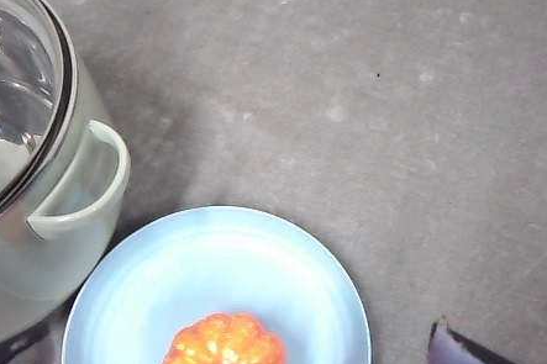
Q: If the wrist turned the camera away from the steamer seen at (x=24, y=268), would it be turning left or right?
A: right
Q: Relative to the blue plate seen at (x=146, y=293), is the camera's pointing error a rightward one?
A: yes
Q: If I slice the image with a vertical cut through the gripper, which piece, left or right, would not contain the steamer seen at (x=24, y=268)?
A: right
